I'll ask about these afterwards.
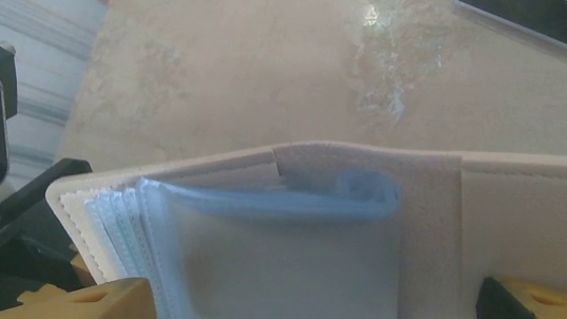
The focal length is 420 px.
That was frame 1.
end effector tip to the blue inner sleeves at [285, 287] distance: 1.0 cm
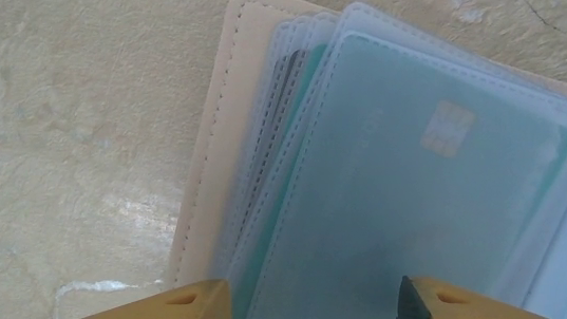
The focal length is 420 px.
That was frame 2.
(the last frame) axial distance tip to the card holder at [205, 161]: 2.2 cm
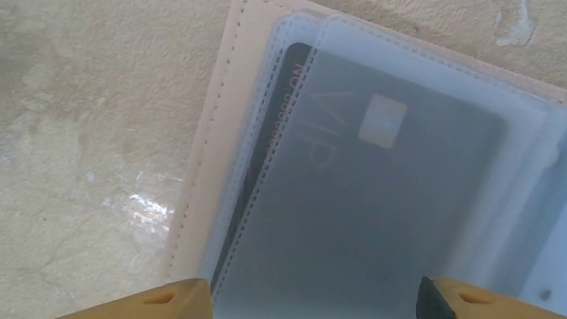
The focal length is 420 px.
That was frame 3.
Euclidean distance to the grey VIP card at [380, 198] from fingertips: 2.8 cm
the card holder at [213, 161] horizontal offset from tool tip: 2.8 cm left
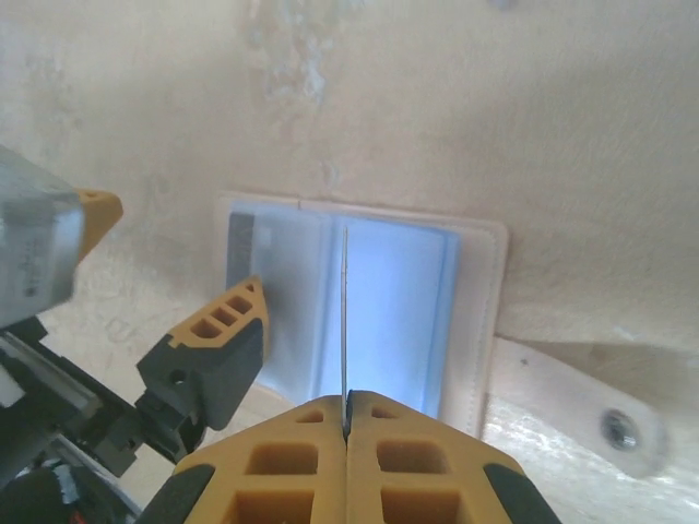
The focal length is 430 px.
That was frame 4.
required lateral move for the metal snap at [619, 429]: right
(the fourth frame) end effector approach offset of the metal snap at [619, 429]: 2.9 cm
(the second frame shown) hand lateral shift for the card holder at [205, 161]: 2.8 cm left
